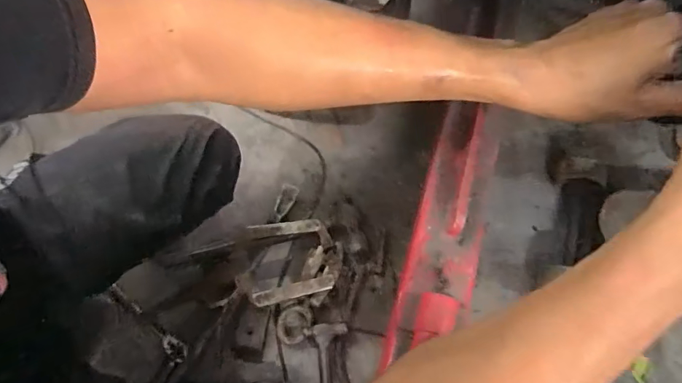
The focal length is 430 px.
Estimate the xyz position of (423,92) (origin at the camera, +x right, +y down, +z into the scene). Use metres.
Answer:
(0.060, -0.072, 0.310)

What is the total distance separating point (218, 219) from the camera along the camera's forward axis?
0.841 m

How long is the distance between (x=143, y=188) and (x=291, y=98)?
1.136ft

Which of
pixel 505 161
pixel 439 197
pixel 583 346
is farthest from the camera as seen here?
pixel 505 161

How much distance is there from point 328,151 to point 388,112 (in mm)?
156

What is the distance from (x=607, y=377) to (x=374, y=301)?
559mm

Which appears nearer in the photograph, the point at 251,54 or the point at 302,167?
the point at 251,54

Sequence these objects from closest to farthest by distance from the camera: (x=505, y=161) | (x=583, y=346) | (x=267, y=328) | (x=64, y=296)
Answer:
(x=583, y=346), (x=64, y=296), (x=267, y=328), (x=505, y=161)

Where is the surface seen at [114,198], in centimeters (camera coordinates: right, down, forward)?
(-29.1, 0.9, 55.2)

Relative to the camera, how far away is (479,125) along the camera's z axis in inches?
25.00

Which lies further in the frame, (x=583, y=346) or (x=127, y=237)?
(x=127, y=237)

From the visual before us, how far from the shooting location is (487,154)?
0.665 meters

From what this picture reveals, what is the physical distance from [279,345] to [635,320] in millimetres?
644

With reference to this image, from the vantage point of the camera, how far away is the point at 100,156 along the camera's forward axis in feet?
1.890

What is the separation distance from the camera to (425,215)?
670 millimetres

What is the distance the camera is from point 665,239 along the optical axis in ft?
0.703

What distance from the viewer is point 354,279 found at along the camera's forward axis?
30.73 inches

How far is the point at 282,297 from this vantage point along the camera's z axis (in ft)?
2.407

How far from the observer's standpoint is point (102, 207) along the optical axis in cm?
54.6

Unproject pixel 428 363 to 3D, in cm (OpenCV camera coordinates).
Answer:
(5.4, 10.6, 26.3)

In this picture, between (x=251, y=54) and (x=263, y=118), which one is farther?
(x=263, y=118)

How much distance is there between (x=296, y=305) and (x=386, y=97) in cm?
52.6

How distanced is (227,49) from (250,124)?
2.151ft
